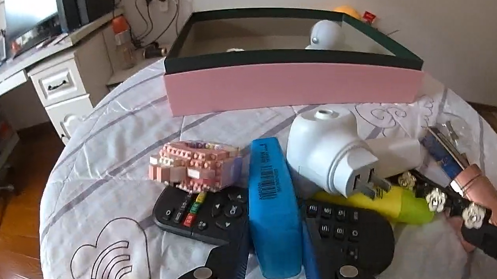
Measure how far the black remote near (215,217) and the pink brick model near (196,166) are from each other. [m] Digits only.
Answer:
0.032
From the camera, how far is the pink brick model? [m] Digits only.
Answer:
0.128
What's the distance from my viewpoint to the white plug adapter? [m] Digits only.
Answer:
0.129
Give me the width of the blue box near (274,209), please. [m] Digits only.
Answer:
0.026
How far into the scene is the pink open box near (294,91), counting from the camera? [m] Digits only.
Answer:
0.226
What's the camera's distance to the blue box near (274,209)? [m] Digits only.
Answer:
0.119
